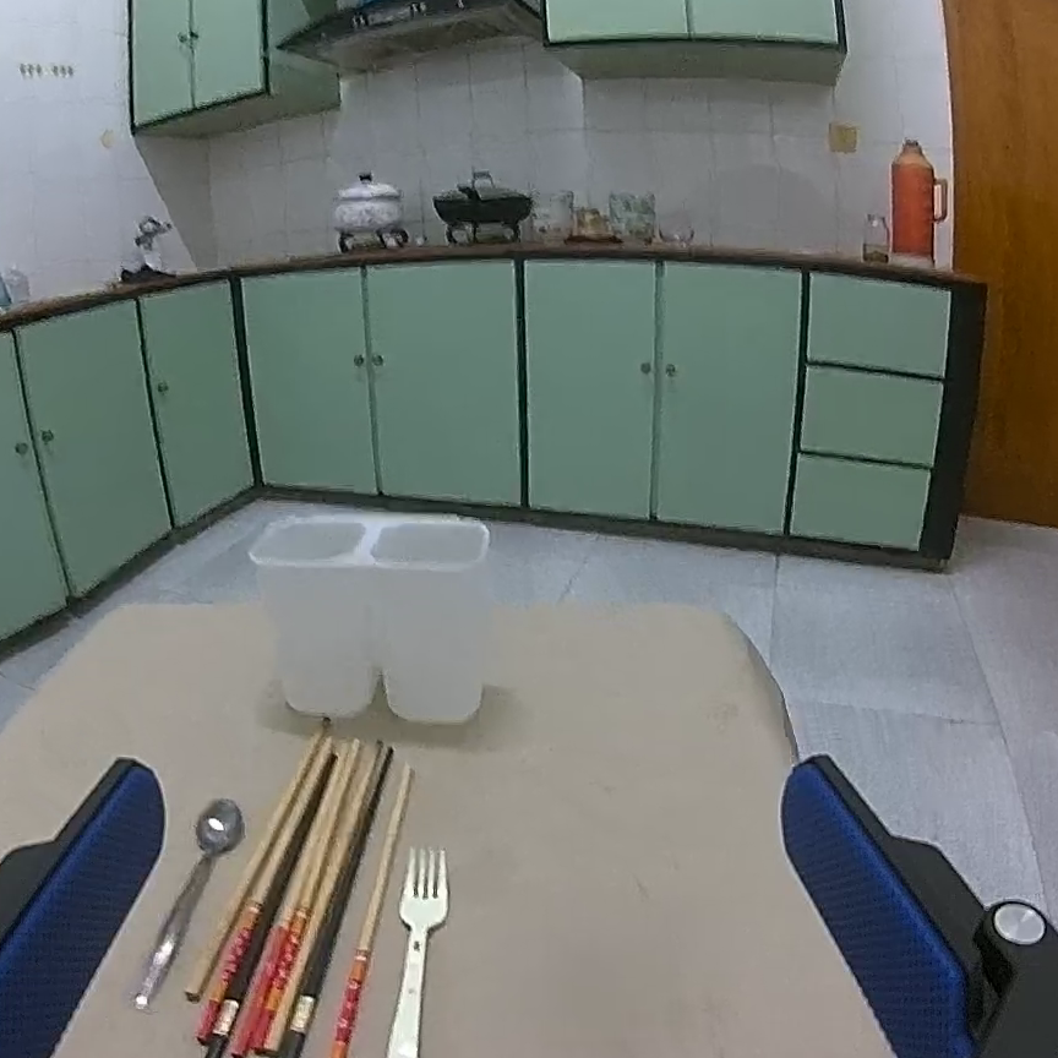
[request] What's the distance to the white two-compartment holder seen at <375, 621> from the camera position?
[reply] 0.485 m
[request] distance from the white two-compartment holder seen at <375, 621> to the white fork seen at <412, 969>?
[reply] 0.228 m
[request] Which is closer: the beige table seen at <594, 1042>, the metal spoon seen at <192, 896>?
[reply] the beige table
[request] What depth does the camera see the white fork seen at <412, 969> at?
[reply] 0.322 m
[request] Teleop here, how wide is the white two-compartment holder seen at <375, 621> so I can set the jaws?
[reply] 0.149 m
